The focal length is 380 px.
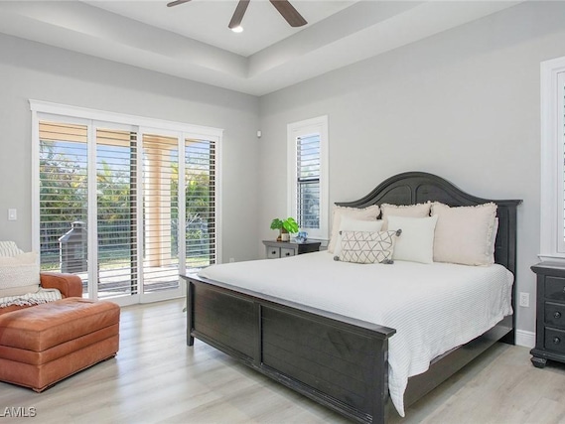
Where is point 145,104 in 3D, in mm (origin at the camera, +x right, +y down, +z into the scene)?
(-1743, -1364, 4797)

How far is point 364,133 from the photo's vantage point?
4.51m

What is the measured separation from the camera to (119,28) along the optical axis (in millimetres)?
3996

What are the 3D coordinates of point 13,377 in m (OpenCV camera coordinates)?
(-1.82, 1.12, 2.55)

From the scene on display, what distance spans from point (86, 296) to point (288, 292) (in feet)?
9.85

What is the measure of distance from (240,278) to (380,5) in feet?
9.15

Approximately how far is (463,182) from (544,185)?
68 cm

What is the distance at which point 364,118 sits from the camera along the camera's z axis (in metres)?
4.50

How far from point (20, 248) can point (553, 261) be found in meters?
4.97

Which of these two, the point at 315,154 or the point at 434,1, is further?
the point at 315,154

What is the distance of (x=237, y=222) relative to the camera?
19.0ft

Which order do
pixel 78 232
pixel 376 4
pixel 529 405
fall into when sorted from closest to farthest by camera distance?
pixel 529 405, pixel 376 4, pixel 78 232

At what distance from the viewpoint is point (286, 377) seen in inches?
93.6

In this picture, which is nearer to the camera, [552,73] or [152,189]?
[552,73]

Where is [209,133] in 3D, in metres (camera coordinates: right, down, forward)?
(-1.05, -1.13, 5.41)

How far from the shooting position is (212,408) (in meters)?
2.27

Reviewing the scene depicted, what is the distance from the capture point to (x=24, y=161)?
12.9 feet

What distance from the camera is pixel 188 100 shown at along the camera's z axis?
17.0ft

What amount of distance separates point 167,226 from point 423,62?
3621 mm

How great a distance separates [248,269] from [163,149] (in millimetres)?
2678

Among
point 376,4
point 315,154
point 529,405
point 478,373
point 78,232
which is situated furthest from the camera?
point 315,154

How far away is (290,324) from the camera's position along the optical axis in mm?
2349

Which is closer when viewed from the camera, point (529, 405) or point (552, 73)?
point (529, 405)
